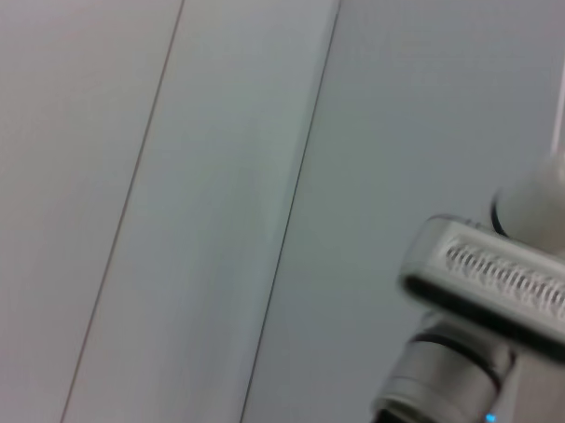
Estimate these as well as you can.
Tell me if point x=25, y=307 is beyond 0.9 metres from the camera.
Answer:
No.
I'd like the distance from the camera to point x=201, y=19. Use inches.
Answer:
Roughly 26.9 inches from the viewpoint.
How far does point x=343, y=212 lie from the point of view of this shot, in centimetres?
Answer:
Estimated at 90.0 centimetres.
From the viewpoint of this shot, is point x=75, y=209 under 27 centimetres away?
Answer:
No.
